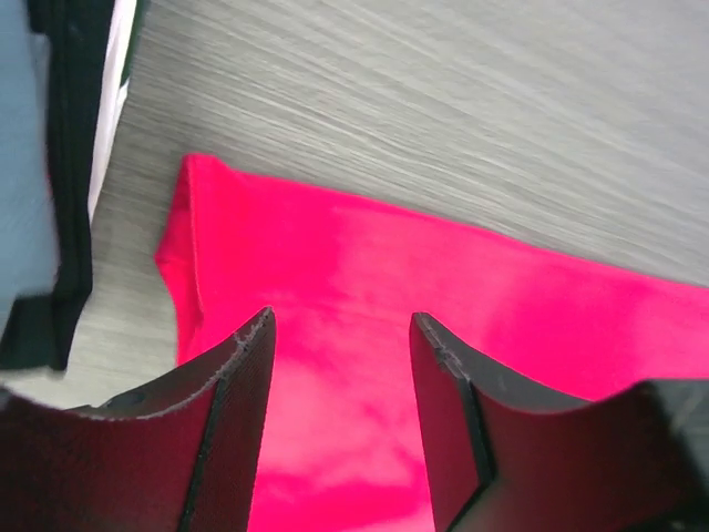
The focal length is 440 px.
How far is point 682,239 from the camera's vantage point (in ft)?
1.16

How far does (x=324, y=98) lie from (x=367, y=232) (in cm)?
8.3

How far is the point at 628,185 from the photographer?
1.084 ft

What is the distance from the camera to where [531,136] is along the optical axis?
0.30m

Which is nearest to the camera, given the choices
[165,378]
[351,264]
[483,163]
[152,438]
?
[152,438]

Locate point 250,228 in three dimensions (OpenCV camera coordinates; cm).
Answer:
(-5.8, -2.2, 23.9)

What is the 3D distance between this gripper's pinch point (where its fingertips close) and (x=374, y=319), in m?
0.12

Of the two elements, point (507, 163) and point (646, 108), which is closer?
point (507, 163)

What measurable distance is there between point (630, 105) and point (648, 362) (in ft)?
0.66

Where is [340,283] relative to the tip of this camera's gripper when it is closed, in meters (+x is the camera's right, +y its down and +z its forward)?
(-0.006, -0.009, 0.111)

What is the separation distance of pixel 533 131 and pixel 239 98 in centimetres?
19.7

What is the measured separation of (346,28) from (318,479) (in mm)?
265

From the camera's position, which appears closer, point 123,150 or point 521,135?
point 123,150

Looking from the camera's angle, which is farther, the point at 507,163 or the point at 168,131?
the point at 507,163

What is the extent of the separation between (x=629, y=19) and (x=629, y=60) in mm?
30

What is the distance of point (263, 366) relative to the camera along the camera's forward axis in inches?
4.71

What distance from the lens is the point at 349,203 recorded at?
259 millimetres

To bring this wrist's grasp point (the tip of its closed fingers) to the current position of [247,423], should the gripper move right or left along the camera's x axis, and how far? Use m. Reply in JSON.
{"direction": "left", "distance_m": 0.022}

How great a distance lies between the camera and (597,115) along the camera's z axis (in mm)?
317

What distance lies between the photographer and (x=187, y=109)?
0.23 m

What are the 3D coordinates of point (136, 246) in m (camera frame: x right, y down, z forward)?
(-0.116, -0.012, 0.229)

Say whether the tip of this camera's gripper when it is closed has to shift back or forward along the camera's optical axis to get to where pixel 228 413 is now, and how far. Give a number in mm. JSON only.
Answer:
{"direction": "back", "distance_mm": 64}

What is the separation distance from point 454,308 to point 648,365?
0.18 m

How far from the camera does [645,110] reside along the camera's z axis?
13.02 inches

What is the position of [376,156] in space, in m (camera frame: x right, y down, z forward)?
(0.013, -0.068, 0.266)

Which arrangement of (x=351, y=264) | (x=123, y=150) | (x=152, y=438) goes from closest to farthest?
(x=152, y=438), (x=123, y=150), (x=351, y=264)

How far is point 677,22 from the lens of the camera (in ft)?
1.10
